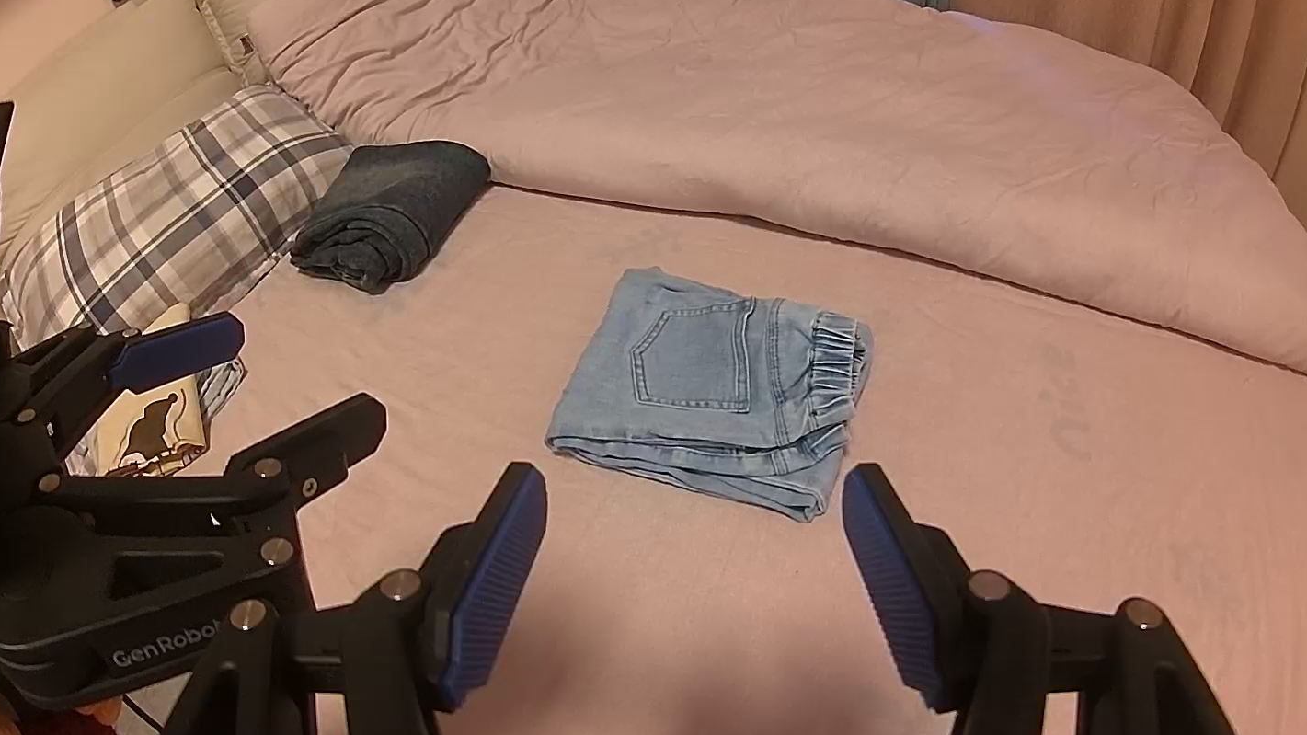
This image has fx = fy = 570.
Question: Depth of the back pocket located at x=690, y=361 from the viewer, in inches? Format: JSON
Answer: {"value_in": 17.9}

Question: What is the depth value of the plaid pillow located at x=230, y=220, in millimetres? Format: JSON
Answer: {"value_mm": 558}

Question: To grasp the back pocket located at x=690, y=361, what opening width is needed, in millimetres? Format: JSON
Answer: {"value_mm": 95}

